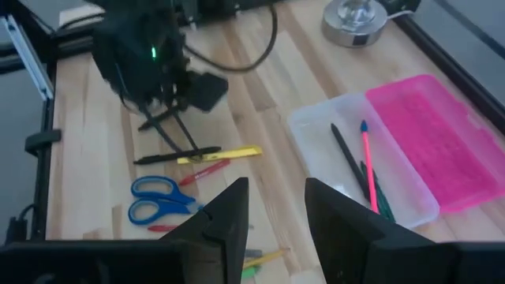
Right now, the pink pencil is 35.8 centimetres from the gripper tips.
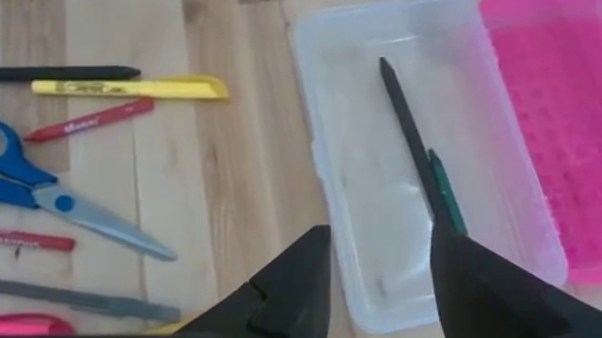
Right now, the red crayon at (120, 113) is 27.2 centimetres from the gripper tips.
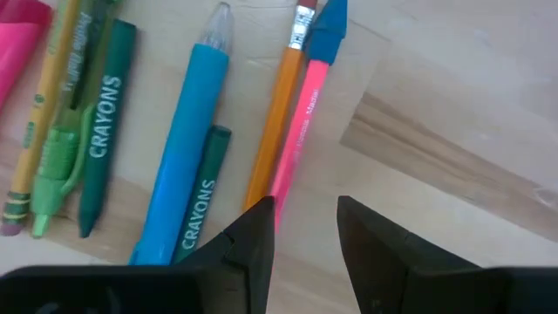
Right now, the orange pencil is 5.7 centimetres from the gripper tips.
